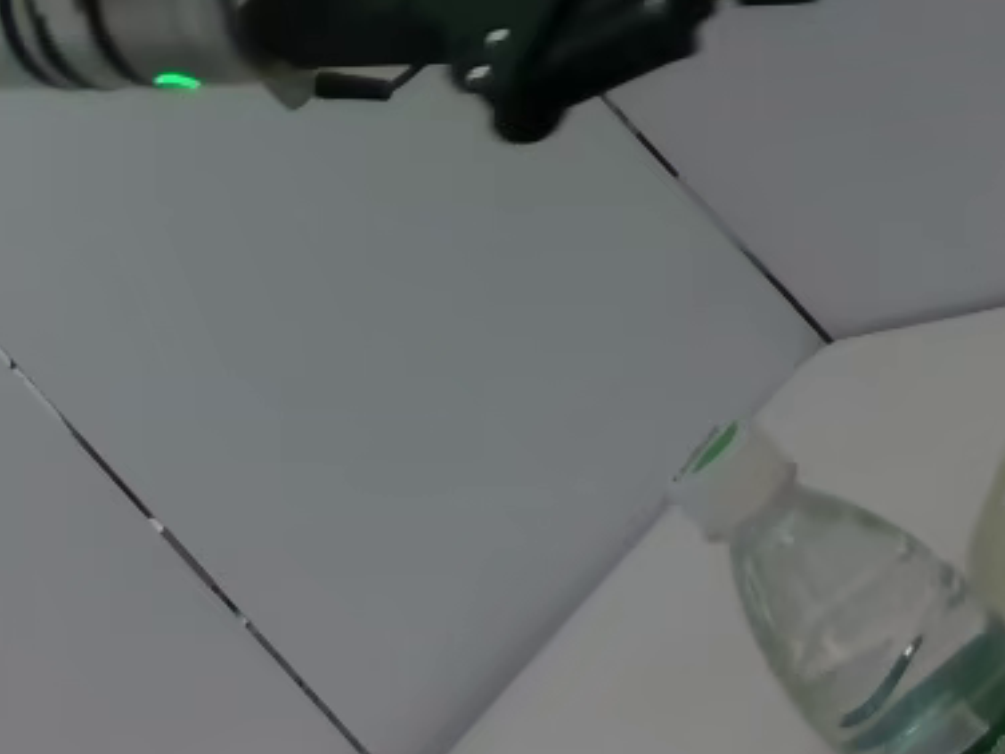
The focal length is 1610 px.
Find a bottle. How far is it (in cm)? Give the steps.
Location: (918, 685)
Endpoints: (807, 721), (963, 582)
Size in the image = sqrt((963 - 807)^2 + (721 - 582)^2) = 209 px
True size ≈ 5.7 cm
Distance = focal length * true size / size in the image = 1610 * 5.7 / 209 = 43.9 cm
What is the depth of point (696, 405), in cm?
106.5
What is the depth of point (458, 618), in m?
1.020
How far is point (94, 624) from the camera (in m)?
0.976
